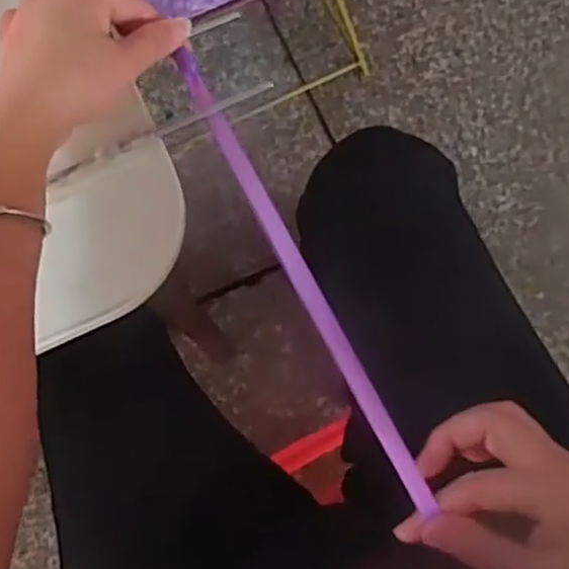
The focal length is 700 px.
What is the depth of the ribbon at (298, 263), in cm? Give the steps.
Endpoints: (177, 50), (432, 515)
True span ≈ 27.3 cm
Span in the image = √((432 - 177)² + (515 - 50)²) = 530 px
Distance from the camera = focal length · true span / span in the image = 700 · 27.3 / 530 = 36.1 cm
